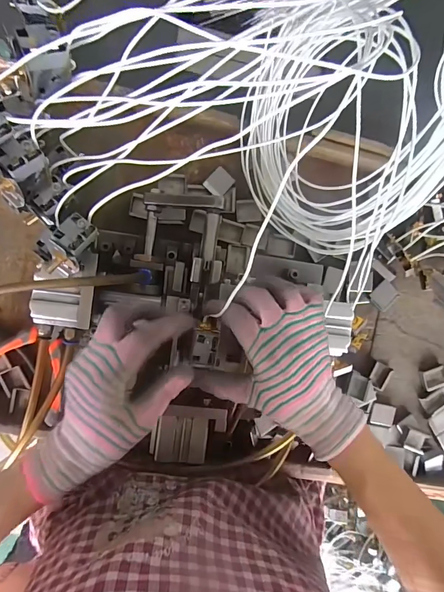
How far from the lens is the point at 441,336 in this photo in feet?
1.616

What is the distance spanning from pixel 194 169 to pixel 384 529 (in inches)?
16.12

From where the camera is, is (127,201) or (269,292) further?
(127,201)

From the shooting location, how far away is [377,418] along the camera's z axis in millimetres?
474

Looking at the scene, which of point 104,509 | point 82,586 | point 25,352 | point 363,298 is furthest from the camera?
point 363,298

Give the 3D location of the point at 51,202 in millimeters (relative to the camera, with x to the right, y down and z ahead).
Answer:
(-151, -82, 322)

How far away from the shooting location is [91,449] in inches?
11.52

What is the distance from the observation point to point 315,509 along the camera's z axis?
0.468m

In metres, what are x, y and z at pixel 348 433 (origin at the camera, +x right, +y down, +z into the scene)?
(0.109, 0.119, 0.316)

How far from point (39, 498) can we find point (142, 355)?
0.139 m

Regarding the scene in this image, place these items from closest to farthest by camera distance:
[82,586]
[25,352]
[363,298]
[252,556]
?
[82,586] → [252,556] → [25,352] → [363,298]

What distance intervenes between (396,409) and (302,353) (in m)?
0.256

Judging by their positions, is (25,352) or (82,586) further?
(25,352)

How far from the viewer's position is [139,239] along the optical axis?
0.414 metres

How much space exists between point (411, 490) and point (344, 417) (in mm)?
85

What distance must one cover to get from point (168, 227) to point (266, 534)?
326mm

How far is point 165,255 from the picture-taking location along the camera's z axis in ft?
1.365

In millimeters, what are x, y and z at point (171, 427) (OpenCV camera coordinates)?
(-52, 136, 380)

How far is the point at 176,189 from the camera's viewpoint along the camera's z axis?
17.18 inches

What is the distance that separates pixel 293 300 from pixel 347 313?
10.3cm

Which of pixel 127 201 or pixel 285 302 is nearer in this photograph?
pixel 285 302

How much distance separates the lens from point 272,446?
396 millimetres

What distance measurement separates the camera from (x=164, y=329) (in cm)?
29.4
